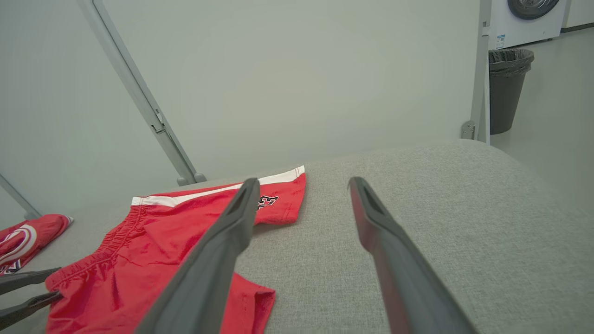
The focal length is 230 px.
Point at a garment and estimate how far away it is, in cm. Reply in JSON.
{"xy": [110, 284], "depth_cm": 25.2}
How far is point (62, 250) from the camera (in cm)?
37.8
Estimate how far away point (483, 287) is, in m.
0.17
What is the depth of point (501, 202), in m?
0.24
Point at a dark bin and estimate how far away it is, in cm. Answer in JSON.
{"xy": [516, 66], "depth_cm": 77.2}
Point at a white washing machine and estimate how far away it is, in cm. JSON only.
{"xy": [526, 20], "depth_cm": 166.9}
